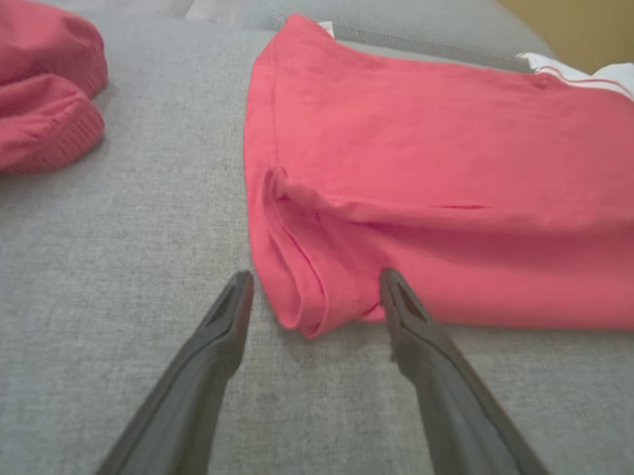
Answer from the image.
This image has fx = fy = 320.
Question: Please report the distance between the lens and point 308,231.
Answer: 12.2 centimetres

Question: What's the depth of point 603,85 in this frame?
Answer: 29.6 centimetres

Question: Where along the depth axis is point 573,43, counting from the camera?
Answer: 59.2 centimetres

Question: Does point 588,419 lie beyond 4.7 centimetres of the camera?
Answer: yes

